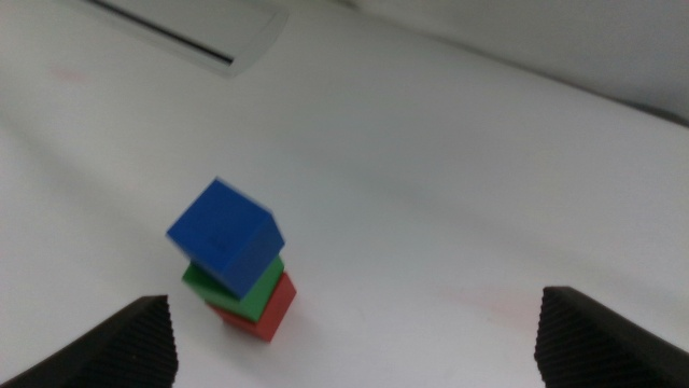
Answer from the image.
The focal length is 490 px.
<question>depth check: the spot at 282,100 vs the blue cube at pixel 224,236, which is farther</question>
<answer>the spot at 282,100</answer>
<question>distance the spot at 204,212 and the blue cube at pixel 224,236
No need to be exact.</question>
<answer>about 0.02 m</answer>
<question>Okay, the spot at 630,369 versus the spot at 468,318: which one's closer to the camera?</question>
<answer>the spot at 630,369</answer>
